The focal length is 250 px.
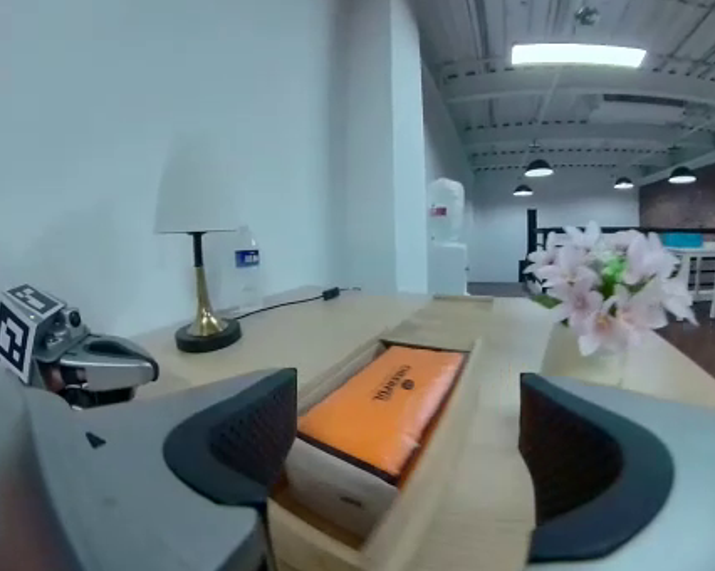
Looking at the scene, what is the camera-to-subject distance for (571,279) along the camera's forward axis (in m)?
0.203

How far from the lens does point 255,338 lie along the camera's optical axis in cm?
50.2

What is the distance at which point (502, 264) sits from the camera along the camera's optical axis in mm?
4248

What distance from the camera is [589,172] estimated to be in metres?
2.950

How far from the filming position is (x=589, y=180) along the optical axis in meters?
2.983

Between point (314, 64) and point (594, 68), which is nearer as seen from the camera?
point (314, 64)

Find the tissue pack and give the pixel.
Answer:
[386, 405]

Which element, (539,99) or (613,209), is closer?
(539,99)

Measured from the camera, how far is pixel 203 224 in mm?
632

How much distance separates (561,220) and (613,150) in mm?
1669

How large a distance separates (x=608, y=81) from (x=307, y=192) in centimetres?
343.3

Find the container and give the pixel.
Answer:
(383, 539)

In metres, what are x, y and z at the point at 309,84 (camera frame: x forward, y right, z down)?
(0.851, -0.230, -0.791)

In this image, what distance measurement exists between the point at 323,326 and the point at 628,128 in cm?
508.8

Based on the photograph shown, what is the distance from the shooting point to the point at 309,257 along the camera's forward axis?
100.9cm

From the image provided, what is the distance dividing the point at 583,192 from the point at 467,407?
5.060m

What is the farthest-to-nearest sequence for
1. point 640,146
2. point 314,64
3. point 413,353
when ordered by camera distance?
point 640,146
point 314,64
point 413,353

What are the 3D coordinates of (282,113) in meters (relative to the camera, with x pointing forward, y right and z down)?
(0.780, -0.288, -0.589)

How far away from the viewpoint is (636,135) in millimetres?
1993
